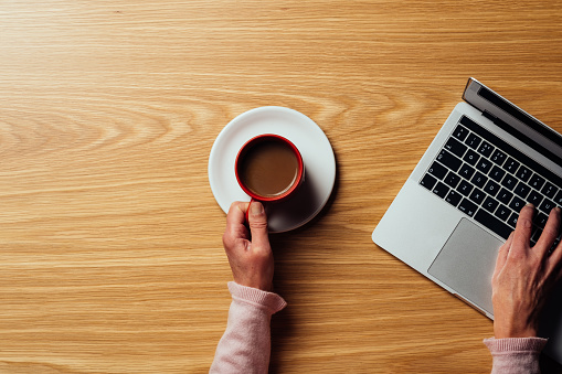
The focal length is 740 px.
What depth does the camera see the black keyboard key at pixel (x=492, y=223) at?
A: 0.934 metres
B: 0.418 metres
C: 0.625 metres
D: 1.396 metres
A
Q: distance between the red coffee cup at pixel (x=268, y=168) and the laptop keyboard at pixel (x=491, y=180)?
A: 0.423 metres
B: 0.635 metres
C: 0.282 metres
D: 0.953 metres
C
How long is the knit sleeve cuff at pixel (x=515, y=344) at its longest point?
A: 0.076 metres
B: 0.047 metres
C: 0.029 metres
D: 0.018 metres
A
More than 0.1 metres wide: is that true of the red coffee cup?
A: No
B: Yes
A
Please work out how wide the white saucer is.
A: 0.160 metres
B: 0.251 metres
A
